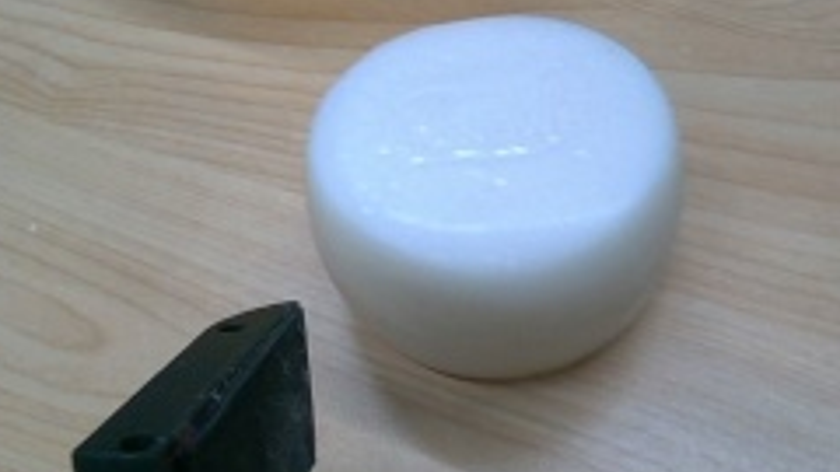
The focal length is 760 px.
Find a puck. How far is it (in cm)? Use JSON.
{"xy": [498, 190], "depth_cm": 11.7}
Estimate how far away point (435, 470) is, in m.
0.13
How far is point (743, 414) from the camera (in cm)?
13.5
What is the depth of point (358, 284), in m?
0.12
